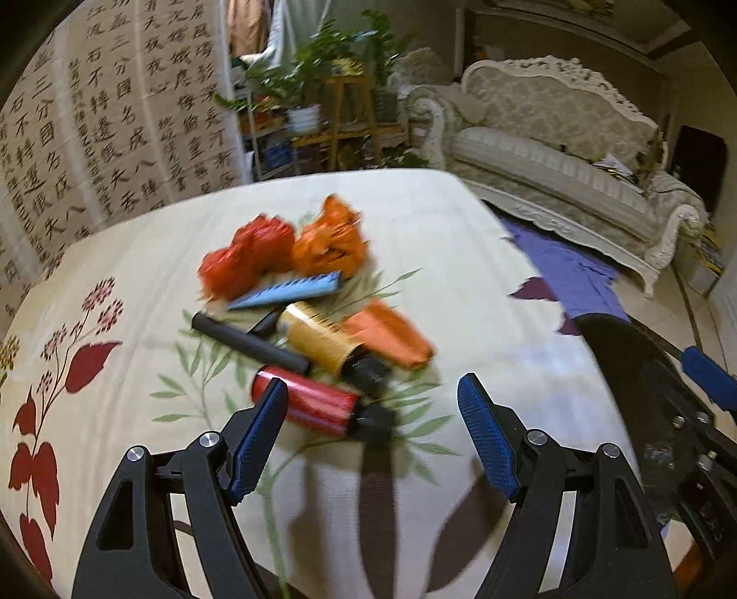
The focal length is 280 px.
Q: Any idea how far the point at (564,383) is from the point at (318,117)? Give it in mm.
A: 1336 mm
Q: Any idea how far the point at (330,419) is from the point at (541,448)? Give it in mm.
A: 86 mm
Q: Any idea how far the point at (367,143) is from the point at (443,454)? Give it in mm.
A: 1470 mm
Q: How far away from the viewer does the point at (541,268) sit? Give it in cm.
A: 116.7 cm
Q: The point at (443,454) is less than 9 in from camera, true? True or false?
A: true
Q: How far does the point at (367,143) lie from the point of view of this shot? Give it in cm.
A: 126.7 cm
